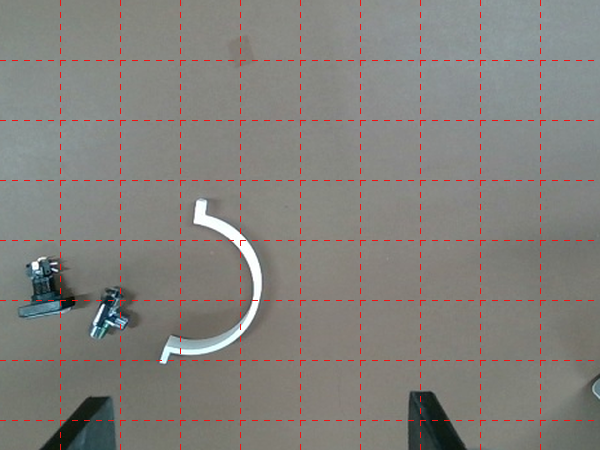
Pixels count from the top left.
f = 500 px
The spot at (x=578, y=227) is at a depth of 0.57 m.
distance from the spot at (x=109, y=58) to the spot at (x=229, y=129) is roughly 0.15 m
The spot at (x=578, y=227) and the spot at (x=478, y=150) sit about 0.15 m from each other.
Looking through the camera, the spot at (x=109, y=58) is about 0.52 m away.
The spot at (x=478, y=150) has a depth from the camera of 0.55 m.
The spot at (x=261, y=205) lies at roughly 0.56 m from the camera.
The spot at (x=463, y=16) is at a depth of 0.52 m.
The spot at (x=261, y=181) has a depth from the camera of 0.55 m.
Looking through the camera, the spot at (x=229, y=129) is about 0.54 m away.
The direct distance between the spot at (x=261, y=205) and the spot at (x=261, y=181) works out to 0.03 m.
